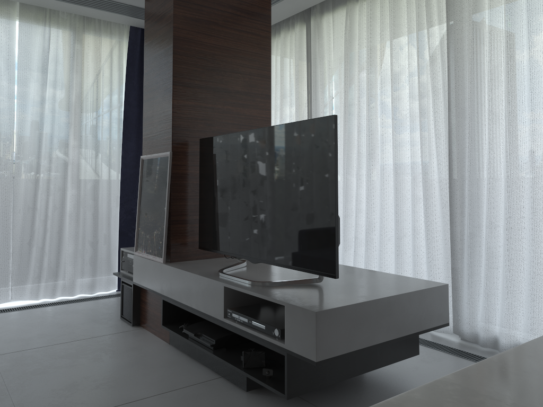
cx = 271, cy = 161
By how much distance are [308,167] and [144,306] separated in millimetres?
1823

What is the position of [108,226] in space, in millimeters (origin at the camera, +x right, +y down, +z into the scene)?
(-1524, 608, 4392)

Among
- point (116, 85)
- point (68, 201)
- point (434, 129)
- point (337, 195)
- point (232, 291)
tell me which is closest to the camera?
point (337, 195)

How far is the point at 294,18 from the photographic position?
4482 millimetres

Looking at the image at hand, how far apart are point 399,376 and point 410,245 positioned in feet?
3.62

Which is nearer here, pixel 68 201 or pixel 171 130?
pixel 171 130

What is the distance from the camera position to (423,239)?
3249mm

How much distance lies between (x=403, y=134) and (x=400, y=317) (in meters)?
1.64

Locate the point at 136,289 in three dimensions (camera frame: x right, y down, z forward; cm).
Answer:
(-96, 90, 331)

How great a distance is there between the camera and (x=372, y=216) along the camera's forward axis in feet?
11.8

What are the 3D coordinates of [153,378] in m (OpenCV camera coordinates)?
(-0.61, 1.11, 2.40)

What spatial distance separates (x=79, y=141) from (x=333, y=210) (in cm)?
304

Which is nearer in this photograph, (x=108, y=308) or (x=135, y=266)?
(x=135, y=266)

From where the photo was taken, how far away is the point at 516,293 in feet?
8.81

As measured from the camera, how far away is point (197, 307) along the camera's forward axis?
2.53 meters

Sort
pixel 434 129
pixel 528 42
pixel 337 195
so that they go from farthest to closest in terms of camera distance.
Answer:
pixel 434 129 > pixel 528 42 > pixel 337 195

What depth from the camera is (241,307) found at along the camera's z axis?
7.63ft

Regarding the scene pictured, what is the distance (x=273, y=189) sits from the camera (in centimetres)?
236

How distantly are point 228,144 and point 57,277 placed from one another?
7.82 ft

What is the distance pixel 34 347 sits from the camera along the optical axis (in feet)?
9.38

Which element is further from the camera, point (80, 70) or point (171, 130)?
point (80, 70)

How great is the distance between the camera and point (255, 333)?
2.09 m

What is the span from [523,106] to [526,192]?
50 cm
